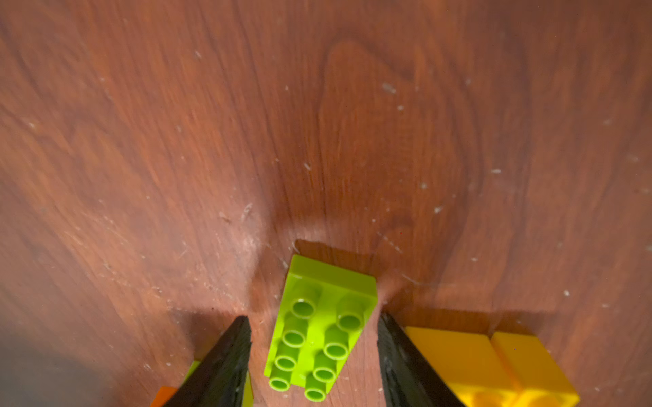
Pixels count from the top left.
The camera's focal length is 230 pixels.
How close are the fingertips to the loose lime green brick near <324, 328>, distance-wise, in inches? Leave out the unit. 0.6
